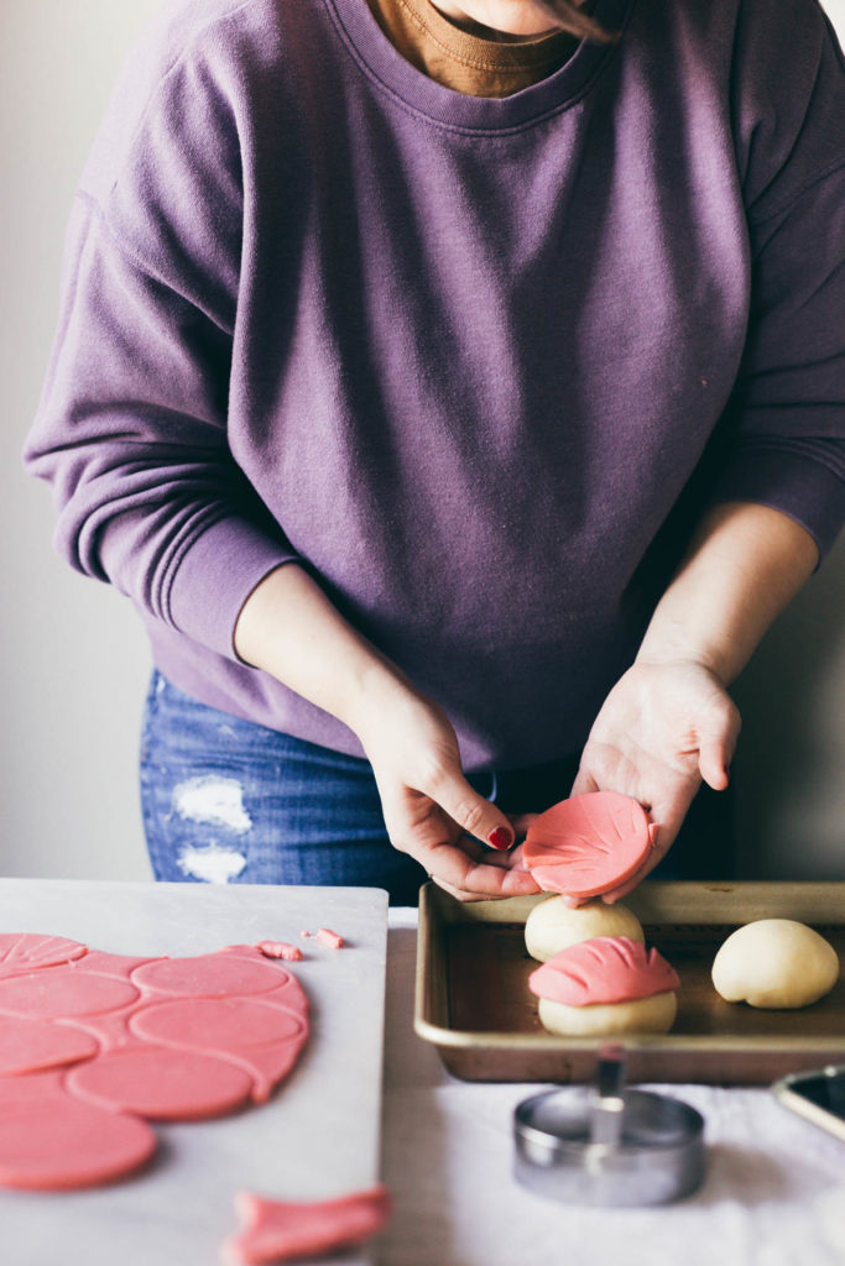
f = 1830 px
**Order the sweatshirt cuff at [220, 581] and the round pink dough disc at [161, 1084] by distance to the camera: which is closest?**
The round pink dough disc

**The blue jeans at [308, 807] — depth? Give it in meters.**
1.283 meters

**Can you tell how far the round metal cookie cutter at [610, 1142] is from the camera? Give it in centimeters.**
84.0 centimeters

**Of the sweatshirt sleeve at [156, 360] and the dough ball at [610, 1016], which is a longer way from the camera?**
The sweatshirt sleeve

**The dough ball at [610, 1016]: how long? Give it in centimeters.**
7.3 centimeters

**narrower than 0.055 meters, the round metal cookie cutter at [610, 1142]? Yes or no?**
No

